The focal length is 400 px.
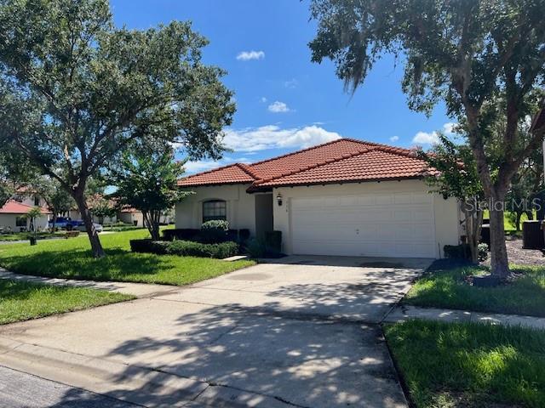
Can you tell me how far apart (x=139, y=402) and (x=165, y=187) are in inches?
561

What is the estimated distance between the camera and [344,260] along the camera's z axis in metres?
13.5

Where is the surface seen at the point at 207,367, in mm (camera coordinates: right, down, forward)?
(-768, 1932, 4695)

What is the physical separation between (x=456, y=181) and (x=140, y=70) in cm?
1047

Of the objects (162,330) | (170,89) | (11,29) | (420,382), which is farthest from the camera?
(170,89)

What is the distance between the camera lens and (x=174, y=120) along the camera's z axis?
602 inches

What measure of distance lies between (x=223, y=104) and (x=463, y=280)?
1051 cm

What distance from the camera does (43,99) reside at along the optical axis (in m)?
13.4

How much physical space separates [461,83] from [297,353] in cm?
671

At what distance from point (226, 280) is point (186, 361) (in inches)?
228

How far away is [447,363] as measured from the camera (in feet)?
14.1

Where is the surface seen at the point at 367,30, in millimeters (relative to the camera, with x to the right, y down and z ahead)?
(2048, -3757, 8594)

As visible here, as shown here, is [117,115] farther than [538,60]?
Yes

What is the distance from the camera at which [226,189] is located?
18828 millimetres

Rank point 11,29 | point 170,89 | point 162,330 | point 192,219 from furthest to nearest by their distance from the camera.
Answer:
point 192,219 > point 170,89 > point 11,29 > point 162,330

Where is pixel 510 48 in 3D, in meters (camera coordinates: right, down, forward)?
(4.76, -3.12, 7.96)

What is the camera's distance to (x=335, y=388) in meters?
4.01

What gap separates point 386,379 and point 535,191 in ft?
87.0

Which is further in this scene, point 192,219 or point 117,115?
point 192,219

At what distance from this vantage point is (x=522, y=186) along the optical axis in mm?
26578

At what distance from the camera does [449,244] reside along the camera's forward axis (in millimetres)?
12773

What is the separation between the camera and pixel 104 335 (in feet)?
20.0

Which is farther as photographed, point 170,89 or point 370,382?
point 170,89
